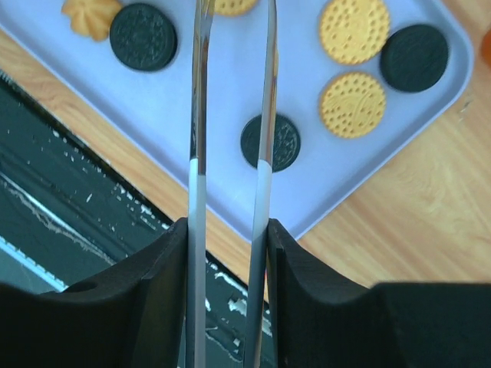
### Quick one: is the round black cookie at pixel (416, 49) under 11 cm wide? (Y/N)
Y.

### What's the depth of the golden cookie at pixel (354, 21) in this frame? Reply in plain English.
22.5 cm or so.

